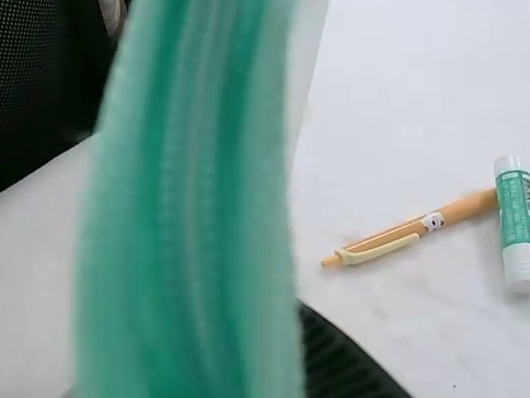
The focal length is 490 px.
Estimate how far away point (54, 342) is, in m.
0.323
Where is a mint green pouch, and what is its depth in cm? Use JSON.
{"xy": [189, 361], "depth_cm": 11.8}
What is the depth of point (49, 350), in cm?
32.1
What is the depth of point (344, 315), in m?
0.286
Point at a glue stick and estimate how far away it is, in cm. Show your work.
Position in the image: (520, 229)
Edge pixels: (511, 156), (527, 293)
Apparent size = √((527 - 511)² + (293 - 156)²) = 138 px
Actual size ≈ 8.3 cm
Depth = focal length · actual size / apparent size = 490 · 8.3 / 138 = 29.5 cm
